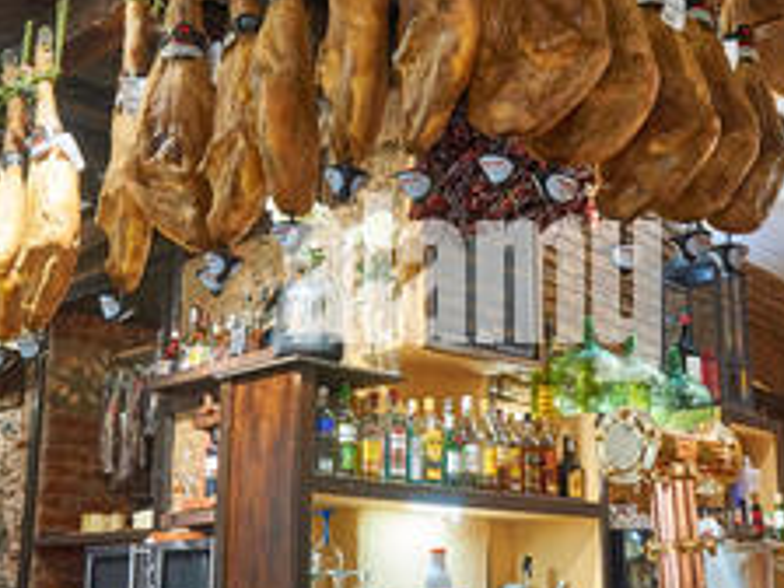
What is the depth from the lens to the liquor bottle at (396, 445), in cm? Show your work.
Opposite edges: (396, 400), (396, 479)
True size across the view: about 32.6 cm
Size in pixels = 479 - 400 = 79 px
Focal length: about 1120 px
Depth = focal length * true size / size in pixels = 1120 * 32.6 / 79 = 462.2 cm
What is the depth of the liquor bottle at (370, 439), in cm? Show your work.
Opposite edges: (372, 408), (372, 478)
True size across the view: about 28.9 cm
Size in pixels = 478 - 408 = 70 px
Depth = focal length * true size / size in pixels = 1120 * 28.9 / 70 = 462.4 cm
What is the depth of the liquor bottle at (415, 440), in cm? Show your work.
Opposite edges: (414, 398), (415, 481)
True size across the view: about 34.7 cm
Size in pixels = sqrt((415 - 414)^2 + (481 - 398)^2) = 83 px
Depth = focal length * true size / size in pixels = 1120 * 34.7 / 83 = 468.2 cm
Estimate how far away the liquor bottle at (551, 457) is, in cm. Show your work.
Opposite edges: (548, 428), (551, 494)
True size across the view: about 30.7 cm
Size in pixels = sqrt((551 - 548)^2 + (494 - 428)^2) = 66 px
Depth = focal length * true size / size in pixels = 1120 * 30.7 / 66 = 521.0 cm
